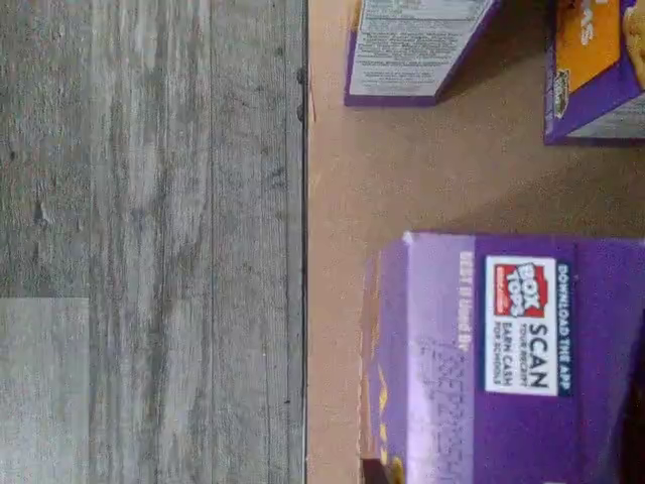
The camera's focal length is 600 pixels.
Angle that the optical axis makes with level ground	88 degrees
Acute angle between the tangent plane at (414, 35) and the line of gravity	0 degrees
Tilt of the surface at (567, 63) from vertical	0 degrees
